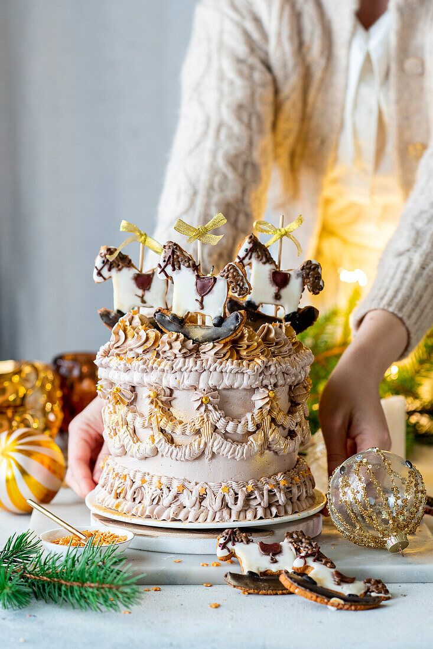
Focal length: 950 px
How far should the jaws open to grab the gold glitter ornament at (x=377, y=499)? About 8.2 centimeters
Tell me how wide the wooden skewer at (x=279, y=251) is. About 0.3 centimeters
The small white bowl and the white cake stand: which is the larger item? The white cake stand
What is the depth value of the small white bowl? About 70.5 centimeters
